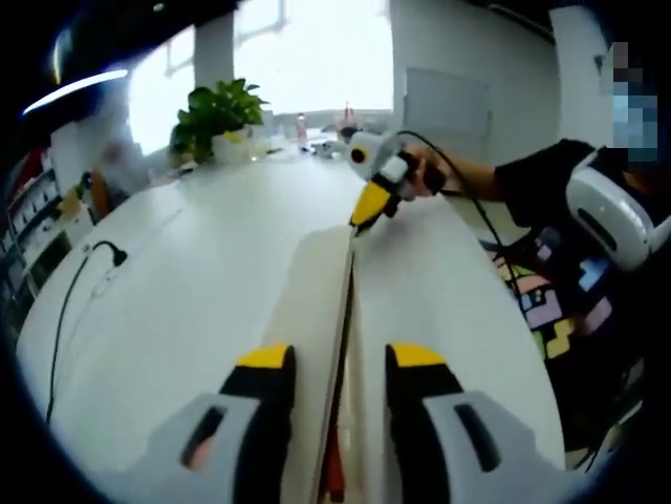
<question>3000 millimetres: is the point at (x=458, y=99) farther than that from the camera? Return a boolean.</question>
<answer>False</answer>
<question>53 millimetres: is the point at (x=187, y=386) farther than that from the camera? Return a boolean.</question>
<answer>True</answer>
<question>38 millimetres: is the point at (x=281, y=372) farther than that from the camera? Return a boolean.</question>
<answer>True</answer>
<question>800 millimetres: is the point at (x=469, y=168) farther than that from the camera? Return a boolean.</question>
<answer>False</answer>
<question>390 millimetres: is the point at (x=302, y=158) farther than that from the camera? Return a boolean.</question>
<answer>True</answer>
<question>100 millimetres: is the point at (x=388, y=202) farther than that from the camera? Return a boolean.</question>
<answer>True</answer>
